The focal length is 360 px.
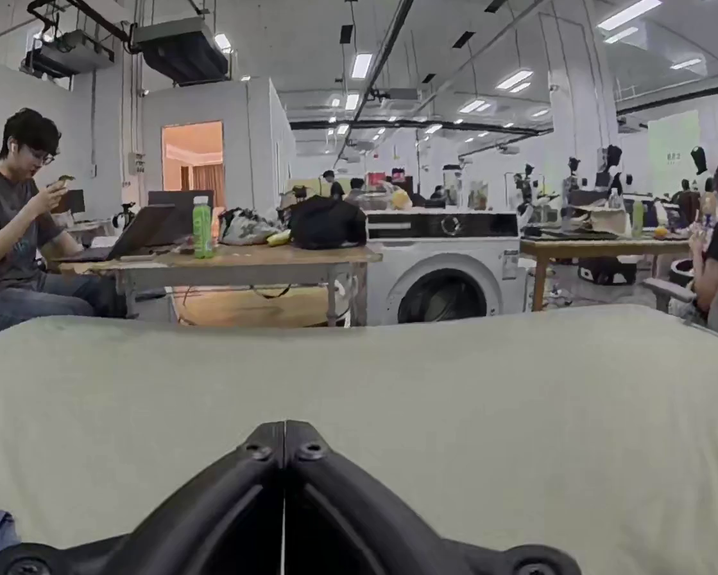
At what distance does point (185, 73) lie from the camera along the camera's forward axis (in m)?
4.606

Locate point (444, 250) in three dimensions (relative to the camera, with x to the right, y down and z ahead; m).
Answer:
(0.299, -0.122, 1.246)

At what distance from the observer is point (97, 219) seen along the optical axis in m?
4.621

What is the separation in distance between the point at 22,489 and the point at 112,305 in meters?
1.082

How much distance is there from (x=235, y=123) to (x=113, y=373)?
580.6cm

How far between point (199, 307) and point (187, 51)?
14.609 feet

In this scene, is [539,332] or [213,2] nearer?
[539,332]

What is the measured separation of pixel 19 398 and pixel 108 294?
2.807 ft

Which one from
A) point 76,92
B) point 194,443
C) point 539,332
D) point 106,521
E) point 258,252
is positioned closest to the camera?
point 106,521

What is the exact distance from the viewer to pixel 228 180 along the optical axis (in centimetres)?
556.8

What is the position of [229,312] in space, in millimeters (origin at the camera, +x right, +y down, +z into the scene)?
(-536, 109, 1453)

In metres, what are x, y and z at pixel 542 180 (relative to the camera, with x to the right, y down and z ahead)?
(3.558, -1.920, 6.306)

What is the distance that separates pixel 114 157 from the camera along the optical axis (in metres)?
4.563

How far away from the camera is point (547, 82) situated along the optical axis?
6.040 metres

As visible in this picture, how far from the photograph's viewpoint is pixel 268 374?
646mm

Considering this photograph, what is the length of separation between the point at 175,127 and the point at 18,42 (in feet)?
10.213

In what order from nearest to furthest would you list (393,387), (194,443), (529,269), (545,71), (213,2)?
1. (194,443)
2. (393,387)
3. (529,269)
4. (213,2)
5. (545,71)

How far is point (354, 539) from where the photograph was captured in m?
0.068

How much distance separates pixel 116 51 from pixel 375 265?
6023 mm

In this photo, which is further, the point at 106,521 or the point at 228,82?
the point at 228,82

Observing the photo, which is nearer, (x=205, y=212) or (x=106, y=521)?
(x=106, y=521)

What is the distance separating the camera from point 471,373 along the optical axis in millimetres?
661

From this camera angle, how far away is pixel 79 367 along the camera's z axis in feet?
1.849
